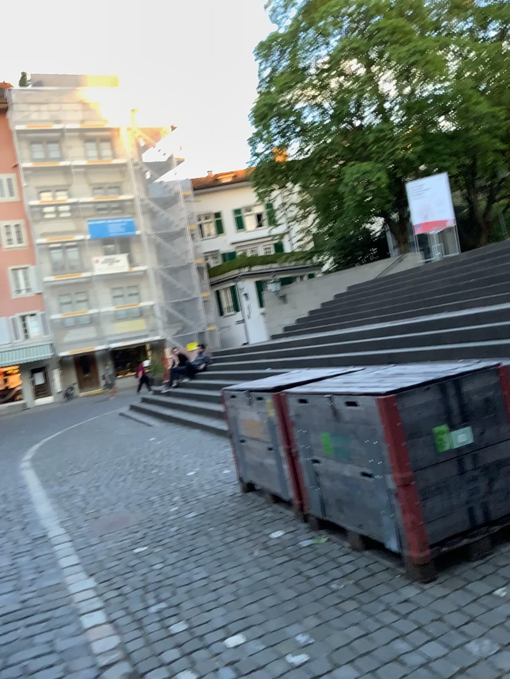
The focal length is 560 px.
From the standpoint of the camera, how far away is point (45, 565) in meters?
4.02

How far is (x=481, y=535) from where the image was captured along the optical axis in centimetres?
295

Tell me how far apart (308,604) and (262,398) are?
1.82 metres

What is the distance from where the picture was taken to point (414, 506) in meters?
2.78

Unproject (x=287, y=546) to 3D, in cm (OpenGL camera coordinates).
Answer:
(21, -135, -355)

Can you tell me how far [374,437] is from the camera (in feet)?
9.75

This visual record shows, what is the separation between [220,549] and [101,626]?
0.96 m

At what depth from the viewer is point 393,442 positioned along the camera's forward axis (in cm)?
283

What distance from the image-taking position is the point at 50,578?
3.75m

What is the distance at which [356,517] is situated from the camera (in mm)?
3326

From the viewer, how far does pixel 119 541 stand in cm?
428

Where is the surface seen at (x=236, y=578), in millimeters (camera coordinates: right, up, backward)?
(-99, -1404, -3213)

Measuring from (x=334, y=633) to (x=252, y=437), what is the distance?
226 centimetres

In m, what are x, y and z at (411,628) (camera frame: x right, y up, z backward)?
(0.66, -1.25, -2.37)

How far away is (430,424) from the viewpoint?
286cm
